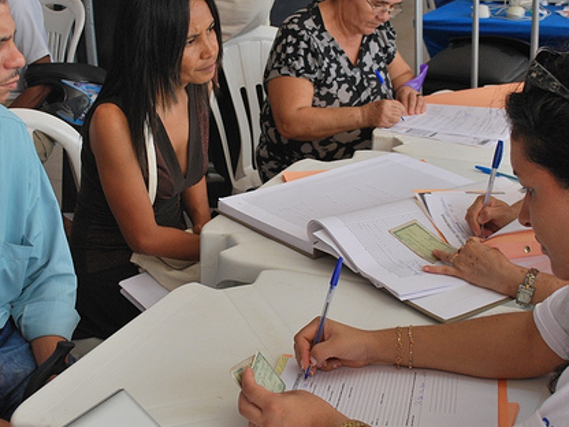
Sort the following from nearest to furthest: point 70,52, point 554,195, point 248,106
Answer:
point 554,195
point 248,106
point 70,52

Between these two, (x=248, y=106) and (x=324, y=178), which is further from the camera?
(x=248, y=106)

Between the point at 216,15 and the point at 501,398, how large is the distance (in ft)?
4.04

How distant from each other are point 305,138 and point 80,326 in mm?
936

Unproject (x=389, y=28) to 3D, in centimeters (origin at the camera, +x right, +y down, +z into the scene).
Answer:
(36, -64, 277)

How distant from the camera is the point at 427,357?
3.76 ft

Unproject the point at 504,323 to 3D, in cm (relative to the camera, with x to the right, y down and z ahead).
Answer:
(31, 16, 118)

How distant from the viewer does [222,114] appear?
9.81 feet

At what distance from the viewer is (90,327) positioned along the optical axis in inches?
76.0

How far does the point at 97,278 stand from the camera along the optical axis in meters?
1.94

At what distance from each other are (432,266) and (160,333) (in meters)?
0.48

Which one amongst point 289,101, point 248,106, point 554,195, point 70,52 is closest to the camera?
point 554,195

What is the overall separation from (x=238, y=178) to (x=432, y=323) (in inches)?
69.5

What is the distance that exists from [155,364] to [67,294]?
56 cm

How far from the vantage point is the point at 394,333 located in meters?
1.17

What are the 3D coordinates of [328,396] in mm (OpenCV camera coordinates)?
(60, 247, 1101)

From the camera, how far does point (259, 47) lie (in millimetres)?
2947

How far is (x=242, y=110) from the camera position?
2934 millimetres

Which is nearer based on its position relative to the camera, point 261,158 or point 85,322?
point 85,322

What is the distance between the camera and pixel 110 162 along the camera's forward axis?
1792 millimetres

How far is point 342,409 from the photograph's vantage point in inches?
42.1

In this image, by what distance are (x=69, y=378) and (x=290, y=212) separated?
24.9 inches

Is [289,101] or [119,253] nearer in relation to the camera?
[119,253]
